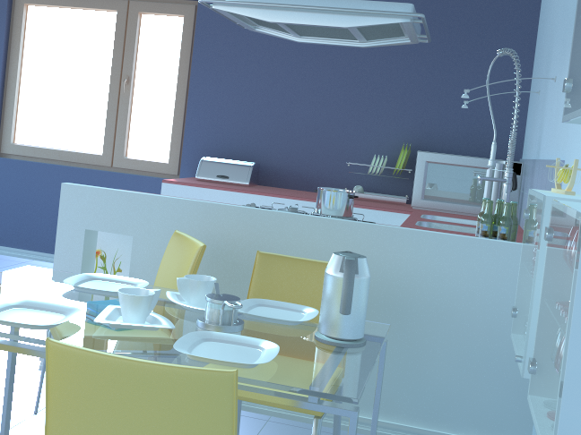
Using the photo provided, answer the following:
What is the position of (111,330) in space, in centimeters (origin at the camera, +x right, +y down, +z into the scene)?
(-43, 27, 190)

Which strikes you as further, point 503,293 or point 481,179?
point 481,179

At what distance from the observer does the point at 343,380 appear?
172 centimetres

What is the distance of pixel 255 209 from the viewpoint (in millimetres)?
3136

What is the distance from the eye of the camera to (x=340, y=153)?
207 inches

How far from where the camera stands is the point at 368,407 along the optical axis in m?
3.10

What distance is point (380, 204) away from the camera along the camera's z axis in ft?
16.0

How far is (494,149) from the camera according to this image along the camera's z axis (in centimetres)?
408

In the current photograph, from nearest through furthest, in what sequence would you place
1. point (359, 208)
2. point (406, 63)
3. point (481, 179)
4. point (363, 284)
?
1. point (363, 284)
2. point (481, 179)
3. point (359, 208)
4. point (406, 63)

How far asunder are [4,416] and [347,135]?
3216mm

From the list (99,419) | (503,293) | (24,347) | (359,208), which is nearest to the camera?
(99,419)

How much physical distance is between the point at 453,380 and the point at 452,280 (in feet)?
1.23

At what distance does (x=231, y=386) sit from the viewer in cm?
134

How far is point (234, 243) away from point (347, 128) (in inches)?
89.3

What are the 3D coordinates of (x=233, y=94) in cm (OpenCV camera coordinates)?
(-39, -84, 539)

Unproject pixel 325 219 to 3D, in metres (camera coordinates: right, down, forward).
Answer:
(0.13, 0.01, 3.08)

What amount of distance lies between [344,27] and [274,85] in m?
2.31

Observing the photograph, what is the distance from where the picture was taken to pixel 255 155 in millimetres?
5384

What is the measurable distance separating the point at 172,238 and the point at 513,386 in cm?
136

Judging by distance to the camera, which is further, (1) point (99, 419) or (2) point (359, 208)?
(2) point (359, 208)

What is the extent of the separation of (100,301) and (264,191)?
270cm

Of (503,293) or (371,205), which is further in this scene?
(371,205)

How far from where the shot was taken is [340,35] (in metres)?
3.45
